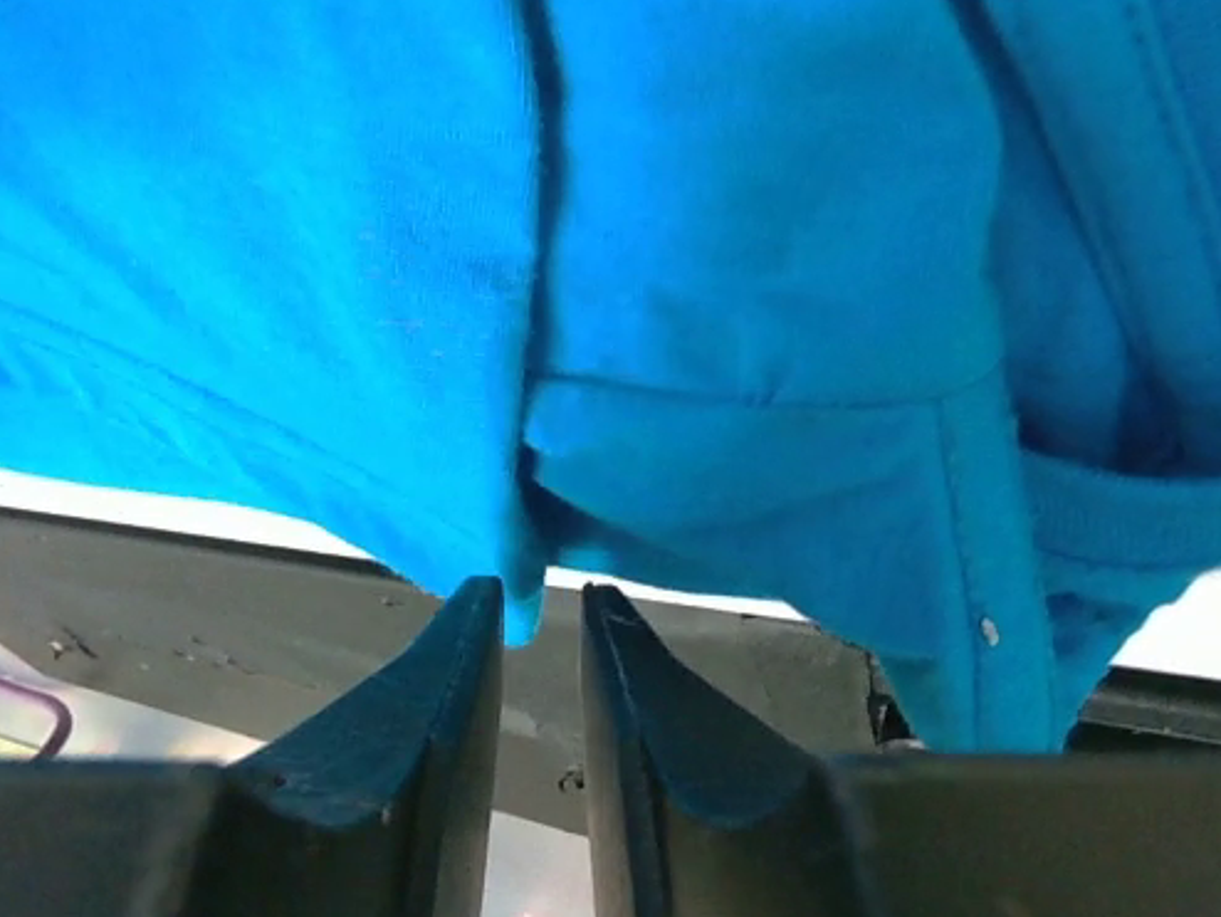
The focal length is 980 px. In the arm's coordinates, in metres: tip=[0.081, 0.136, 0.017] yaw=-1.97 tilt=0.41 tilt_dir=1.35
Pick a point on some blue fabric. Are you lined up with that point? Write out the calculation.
Blue fabric: pixel (856, 253)
Where the gripper would land: (548, 577)
Error right in the image ≈ 0.029 m
Error up in the image ≈ 0.067 m
Image right, in the arm's axes = (cos(yaw), sin(yaw)) = (cos(-1.97), sin(-1.97)) = (-0.389, -0.921)
Image up, in the arm's axes = (-sin(yaw), cos(yaw)) = (0.921, -0.389)
Move = error right × image right + error up × image up = 0.029 × (-0.389, -0.921) + 0.067 × (0.921, -0.389) = (0.050, -0.053) m
Goal = tip + move = (0.081, 0.136) + (0.050, -0.053) = (0.131, 0.083) m
Length of the move = √(0.050² + (-0.053)²) = 0.073 m
Lined up (within 0.02 m)? 0.073 ≥ 0.02, so no
